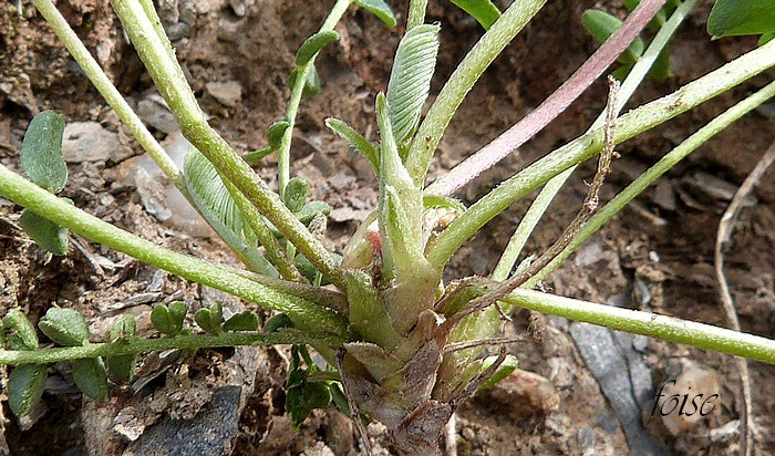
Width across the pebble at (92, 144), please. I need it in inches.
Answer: ~0.3 inches
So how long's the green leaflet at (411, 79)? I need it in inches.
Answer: ~0.7 inches
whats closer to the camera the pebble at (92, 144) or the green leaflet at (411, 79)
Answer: the green leaflet
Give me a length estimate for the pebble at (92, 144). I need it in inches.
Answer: ~0.5 inches
